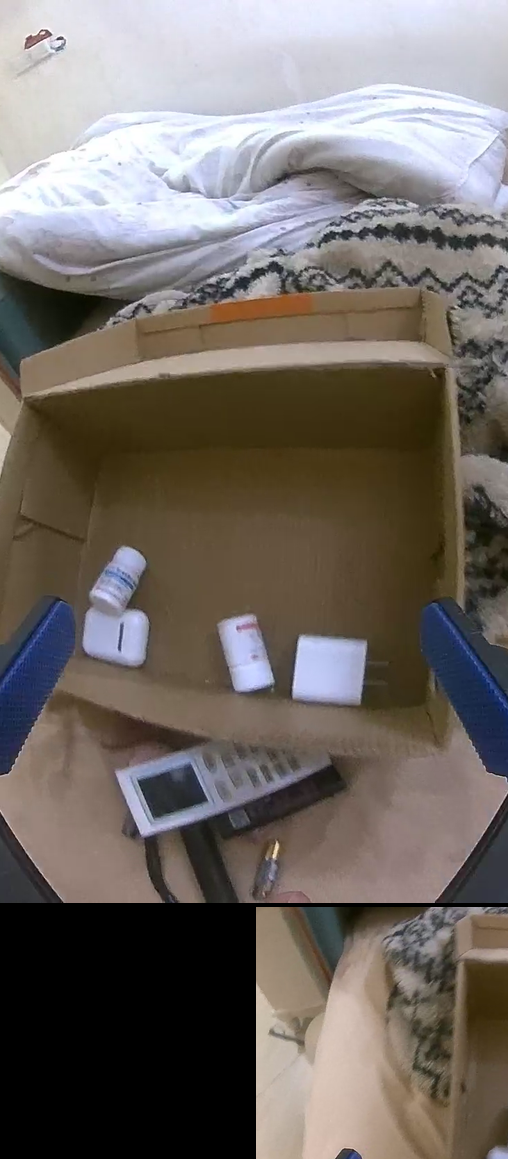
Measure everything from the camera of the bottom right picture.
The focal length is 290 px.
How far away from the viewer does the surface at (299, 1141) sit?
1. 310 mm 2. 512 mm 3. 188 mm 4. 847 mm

4

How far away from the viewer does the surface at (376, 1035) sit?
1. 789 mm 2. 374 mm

2

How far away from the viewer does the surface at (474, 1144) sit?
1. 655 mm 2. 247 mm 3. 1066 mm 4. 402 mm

2

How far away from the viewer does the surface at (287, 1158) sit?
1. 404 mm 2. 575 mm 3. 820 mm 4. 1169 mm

3

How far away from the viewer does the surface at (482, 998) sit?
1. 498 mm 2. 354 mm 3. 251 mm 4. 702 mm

3

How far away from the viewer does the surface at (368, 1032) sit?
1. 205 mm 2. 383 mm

2

